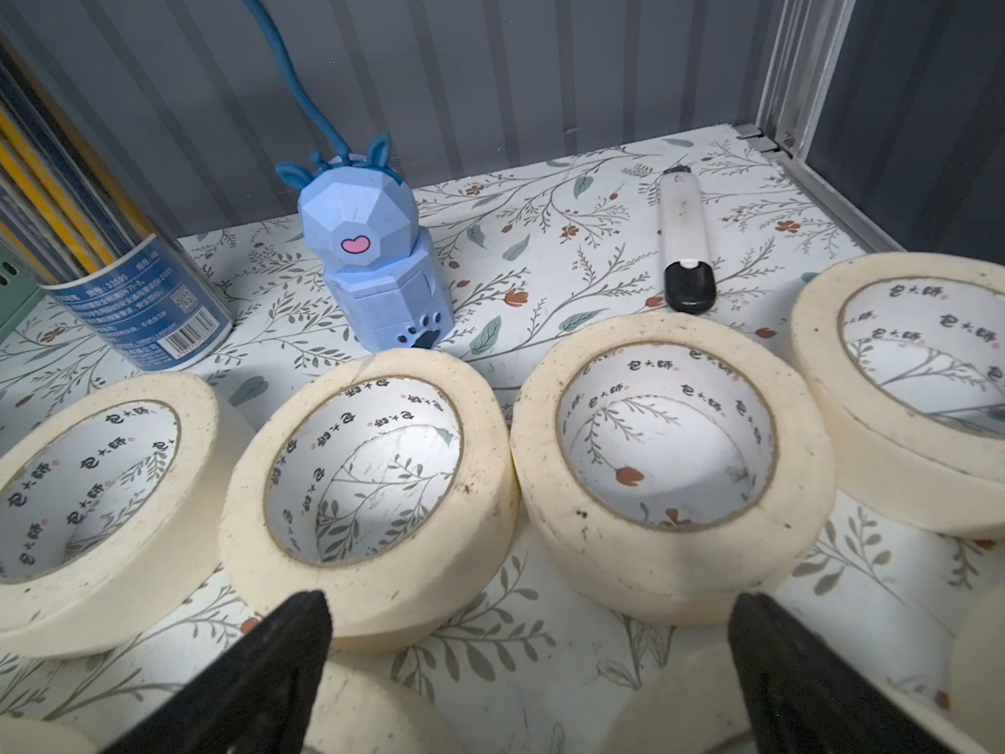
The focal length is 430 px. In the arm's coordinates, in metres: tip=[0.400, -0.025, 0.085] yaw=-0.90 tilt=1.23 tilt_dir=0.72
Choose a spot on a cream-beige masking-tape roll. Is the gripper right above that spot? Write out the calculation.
Cream-beige masking-tape roll: at (669, 443)
Where the gripper would land: (562, 688)
Error right in the picture ≈ 0.054 m
Error up in the picture ≈ 0.089 m
Picture right, in the arm's axes = (cos(yaw), sin(yaw)) = (cos(-0.90), sin(-0.90)) = (0.622, -0.783)
Picture up, in the arm's axes = (-sin(yaw), cos(yaw)) = (0.783, 0.622)
Move = error right × picture right + error up × picture up = 0.054 × (0.622, -0.783) + 0.089 × (0.783, 0.622) = (0.103, 0.013) m
Goal = tip + move = (0.400, -0.025) + (0.103, 0.013) = (0.503, -0.012) m
Length of the move = √(0.103² + 0.013²) = 0.104 m
Lined up (within 0.02 m)? 0.104 ≥ 0.02, so no
